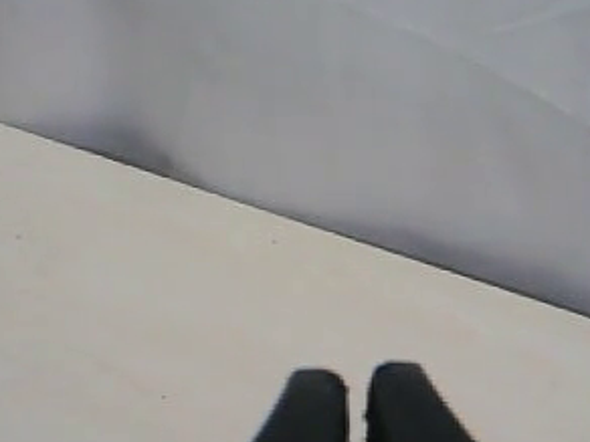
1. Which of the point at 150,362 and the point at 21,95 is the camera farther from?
the point at 21,95
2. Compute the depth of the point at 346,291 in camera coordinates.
about 684 mm
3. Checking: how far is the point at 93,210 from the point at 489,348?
about 287 mm
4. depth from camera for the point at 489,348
about 670 mm
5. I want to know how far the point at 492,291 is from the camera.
about 712 mm
